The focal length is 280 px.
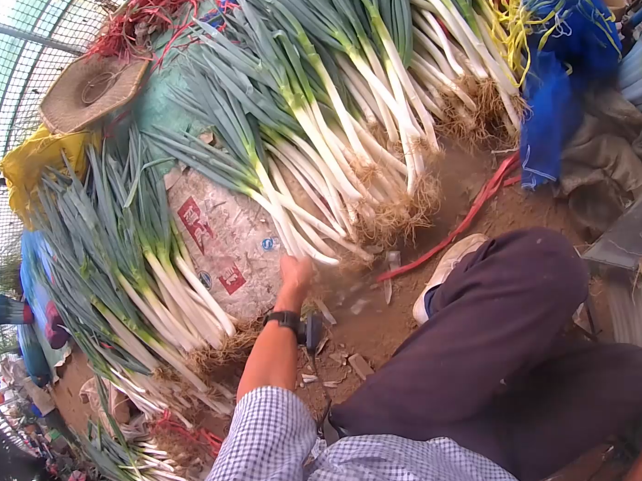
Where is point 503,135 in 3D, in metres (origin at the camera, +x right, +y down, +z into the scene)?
(0.456, -0.274, 0.577)

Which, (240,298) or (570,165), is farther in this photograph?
(240,298)

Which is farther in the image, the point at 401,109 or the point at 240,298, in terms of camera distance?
the point at 240,298

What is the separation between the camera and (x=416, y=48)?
0.58 metres

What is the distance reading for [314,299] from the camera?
2.420 ft

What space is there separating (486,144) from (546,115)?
0.18m

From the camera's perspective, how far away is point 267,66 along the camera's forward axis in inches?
23.62

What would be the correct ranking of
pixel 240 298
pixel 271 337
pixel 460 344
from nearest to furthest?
pixel 460 344 < pixel 271 337 < pixel 240 298

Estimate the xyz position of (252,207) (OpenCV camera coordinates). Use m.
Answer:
(-0.189, -0.091, 0.764)

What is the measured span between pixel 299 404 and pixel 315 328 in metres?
0.44

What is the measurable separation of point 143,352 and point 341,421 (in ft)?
2.36

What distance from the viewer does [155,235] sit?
755 mm

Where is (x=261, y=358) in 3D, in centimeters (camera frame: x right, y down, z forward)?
(-9.2, 17.6, 39.4)

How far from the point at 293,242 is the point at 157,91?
818 millimetres

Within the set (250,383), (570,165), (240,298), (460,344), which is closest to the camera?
(460,344)

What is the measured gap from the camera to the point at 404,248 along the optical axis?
660mm

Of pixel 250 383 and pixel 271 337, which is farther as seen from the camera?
pixel 271 337

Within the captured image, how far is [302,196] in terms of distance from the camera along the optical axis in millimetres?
717

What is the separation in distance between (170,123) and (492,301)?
102.0cm

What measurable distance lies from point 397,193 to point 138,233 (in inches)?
28.00

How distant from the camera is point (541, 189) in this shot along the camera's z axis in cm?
57.6

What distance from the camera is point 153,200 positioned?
80.3cm

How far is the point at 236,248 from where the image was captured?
2.590ft
